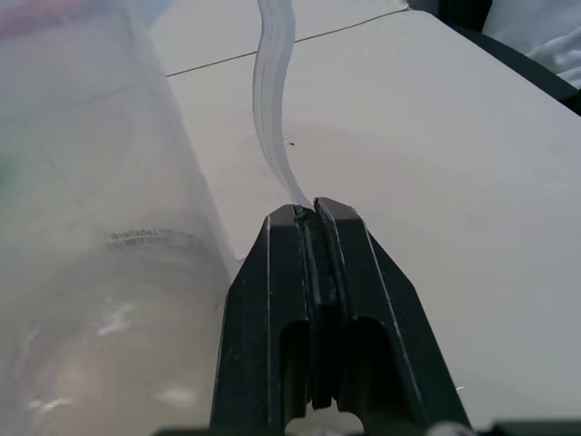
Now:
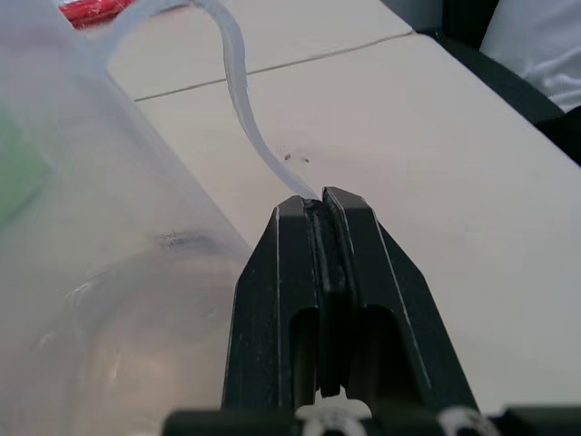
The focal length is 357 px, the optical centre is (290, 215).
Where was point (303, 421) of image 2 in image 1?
on the gripper
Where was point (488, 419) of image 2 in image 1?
on the gripper
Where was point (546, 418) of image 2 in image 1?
on the gripper
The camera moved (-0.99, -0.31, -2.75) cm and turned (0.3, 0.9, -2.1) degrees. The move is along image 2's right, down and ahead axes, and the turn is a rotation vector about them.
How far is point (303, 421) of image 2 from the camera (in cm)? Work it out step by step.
Same point in image 1: it moves with the camera, so can't triangulate
Estimated depth: about 5.3 cm
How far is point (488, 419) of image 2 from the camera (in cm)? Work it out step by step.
Same point in image 1: it moves with the camera, so can't triangulate
Estimated depth: about 5.5 cm
